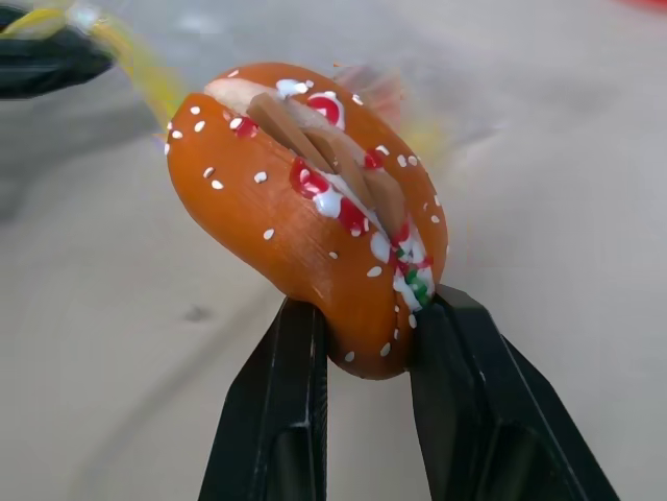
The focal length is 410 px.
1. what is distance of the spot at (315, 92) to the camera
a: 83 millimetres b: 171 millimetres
a
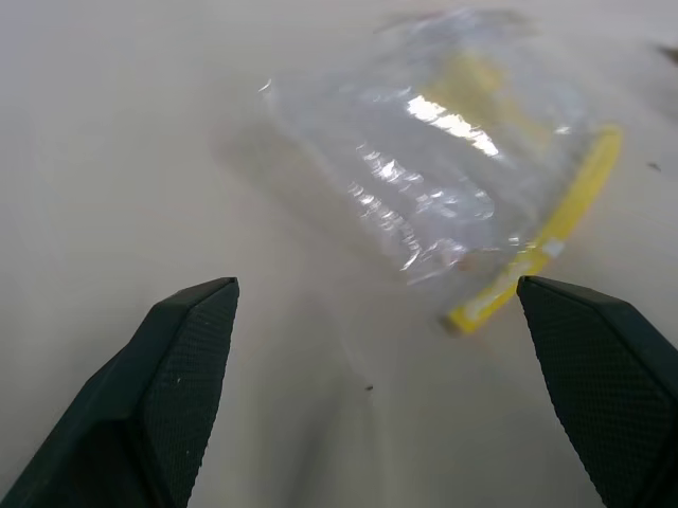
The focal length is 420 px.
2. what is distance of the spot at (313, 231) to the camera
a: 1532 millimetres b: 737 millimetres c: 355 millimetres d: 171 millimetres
d
